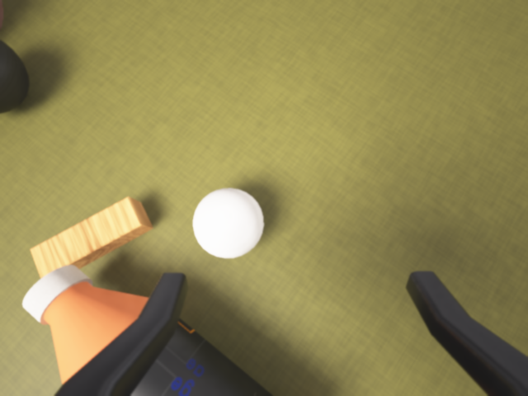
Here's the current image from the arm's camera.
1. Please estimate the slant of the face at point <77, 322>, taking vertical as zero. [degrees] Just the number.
61
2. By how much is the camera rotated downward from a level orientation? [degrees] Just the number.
77
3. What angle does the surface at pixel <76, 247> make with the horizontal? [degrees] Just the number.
0
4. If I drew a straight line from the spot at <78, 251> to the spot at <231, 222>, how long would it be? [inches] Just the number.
4.0
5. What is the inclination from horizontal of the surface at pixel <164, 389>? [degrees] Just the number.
24
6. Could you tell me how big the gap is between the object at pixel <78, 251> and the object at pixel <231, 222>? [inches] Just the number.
1.3
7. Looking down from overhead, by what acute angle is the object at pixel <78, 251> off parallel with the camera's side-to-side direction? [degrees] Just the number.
30
